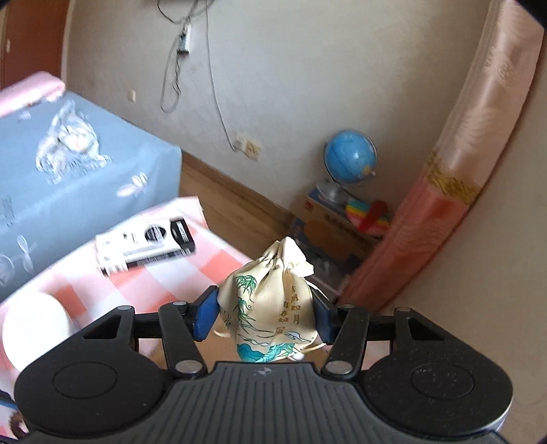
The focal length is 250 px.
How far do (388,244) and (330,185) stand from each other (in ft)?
1.297

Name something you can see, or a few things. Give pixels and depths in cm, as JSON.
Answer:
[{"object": "pouch", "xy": [270, 307], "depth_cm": 11.8}]

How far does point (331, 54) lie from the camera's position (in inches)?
32.39

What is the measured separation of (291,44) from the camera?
875mm

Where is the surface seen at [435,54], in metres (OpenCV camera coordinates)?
(0.632, -0.665, 0.599)

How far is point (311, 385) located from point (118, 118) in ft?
3.677

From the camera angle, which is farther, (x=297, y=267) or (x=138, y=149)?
(x=138, y=149)

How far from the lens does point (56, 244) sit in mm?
556

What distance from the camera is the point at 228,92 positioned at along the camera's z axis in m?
1.158

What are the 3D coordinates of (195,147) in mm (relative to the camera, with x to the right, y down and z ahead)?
(-428, -531, 1470)

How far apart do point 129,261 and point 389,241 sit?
0.662m

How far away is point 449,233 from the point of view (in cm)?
56.2

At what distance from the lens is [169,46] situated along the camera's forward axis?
3.810 feet

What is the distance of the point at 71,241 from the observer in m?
0.609

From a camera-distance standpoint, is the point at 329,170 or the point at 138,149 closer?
the point at 138,149

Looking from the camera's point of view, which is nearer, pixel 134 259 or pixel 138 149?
pixel 134 259

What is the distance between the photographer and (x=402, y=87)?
0.750 m

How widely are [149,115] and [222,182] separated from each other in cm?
78.6
